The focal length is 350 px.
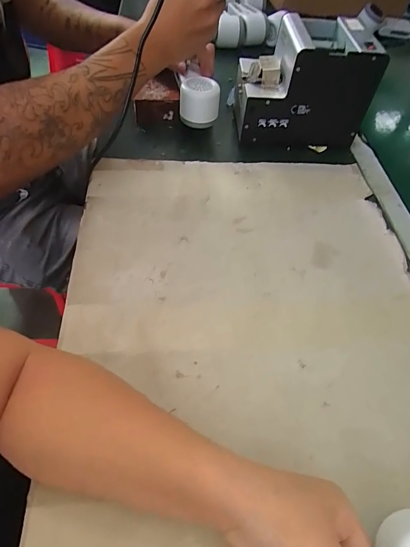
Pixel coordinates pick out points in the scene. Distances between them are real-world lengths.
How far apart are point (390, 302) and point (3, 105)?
0.46m

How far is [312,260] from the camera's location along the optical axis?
0.43 meters

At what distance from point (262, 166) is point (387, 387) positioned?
34.8 cm

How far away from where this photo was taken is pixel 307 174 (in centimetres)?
53.3

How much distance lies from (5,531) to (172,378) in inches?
7.47

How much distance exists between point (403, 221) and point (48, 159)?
45.9 cm

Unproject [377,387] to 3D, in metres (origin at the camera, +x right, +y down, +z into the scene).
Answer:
(0.168, 0.111, 0.343)

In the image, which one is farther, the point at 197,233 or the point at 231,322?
the point at 197,233

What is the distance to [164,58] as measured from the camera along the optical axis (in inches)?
17.54

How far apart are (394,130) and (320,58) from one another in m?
1.23

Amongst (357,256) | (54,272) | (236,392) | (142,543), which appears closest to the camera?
(142,543)

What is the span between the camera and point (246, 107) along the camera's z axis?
1.692 ft

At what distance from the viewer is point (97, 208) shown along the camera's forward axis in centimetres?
46.0

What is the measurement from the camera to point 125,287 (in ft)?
1.27

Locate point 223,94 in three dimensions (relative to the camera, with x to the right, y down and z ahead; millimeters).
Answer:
(34, -330, 653)

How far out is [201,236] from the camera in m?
0.44

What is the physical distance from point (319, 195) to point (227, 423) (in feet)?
1.12

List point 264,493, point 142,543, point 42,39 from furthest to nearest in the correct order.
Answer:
point 42,39
point 142,543
point 264,493

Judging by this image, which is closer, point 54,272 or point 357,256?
point 357,256

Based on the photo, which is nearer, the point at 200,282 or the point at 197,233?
the point at 200,282

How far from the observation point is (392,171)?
1.60 m

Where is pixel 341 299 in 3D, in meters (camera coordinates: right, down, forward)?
(0.154, 0.030, 0.399)

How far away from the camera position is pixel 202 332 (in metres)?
0.36
